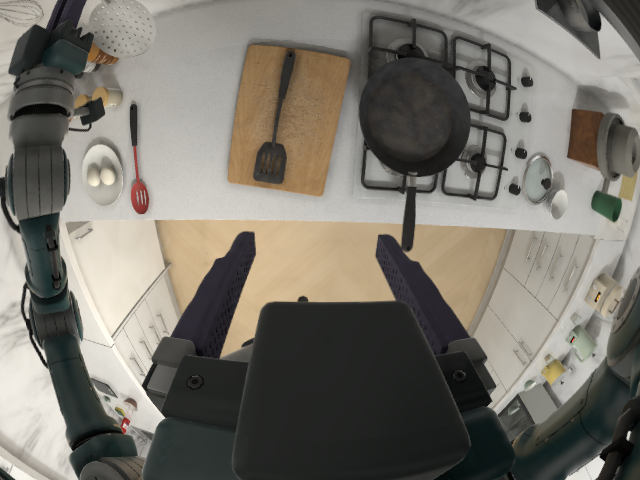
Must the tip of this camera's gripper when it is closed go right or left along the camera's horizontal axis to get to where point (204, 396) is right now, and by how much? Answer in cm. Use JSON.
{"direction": "left", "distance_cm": 2.4}

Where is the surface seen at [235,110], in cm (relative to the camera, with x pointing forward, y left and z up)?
(55.7, 21.0, 32.2)

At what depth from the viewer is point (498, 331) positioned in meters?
1.688

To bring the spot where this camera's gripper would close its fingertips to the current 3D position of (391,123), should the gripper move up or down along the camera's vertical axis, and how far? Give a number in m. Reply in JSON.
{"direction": "up", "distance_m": 0.274}

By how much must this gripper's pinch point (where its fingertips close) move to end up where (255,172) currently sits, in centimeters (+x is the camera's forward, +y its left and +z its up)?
(42.8, 15.5, 16.8)

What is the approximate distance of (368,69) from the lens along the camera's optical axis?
0.509 m

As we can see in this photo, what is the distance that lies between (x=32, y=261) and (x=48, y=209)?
0.253 ft

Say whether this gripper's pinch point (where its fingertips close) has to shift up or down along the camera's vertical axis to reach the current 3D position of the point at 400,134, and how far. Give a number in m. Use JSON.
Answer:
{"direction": "up", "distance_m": 0.252}

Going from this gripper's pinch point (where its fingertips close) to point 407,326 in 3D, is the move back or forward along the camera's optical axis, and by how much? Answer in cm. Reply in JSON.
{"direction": "back", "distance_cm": 12.5}

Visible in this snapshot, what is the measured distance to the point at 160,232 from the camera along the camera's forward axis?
1.641m

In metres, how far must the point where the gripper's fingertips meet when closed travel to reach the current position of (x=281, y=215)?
0.526

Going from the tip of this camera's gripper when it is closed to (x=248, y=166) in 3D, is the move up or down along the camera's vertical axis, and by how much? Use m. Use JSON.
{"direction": "up", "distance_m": 0.185}

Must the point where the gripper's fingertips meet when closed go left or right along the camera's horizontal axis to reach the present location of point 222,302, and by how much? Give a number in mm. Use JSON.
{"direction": "left", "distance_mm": 37}

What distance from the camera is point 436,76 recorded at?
0.471m

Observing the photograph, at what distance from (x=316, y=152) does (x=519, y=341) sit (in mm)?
1939

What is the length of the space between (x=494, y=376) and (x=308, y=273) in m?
1.844

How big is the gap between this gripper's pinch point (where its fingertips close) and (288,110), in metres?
0.493

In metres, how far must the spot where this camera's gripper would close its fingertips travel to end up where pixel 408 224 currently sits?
0.455

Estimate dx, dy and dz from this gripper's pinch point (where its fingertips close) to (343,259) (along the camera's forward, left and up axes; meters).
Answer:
(1.620, -0.168, -0.134)

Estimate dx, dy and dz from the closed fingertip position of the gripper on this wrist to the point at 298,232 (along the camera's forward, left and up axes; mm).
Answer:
(1520, 140, 52)
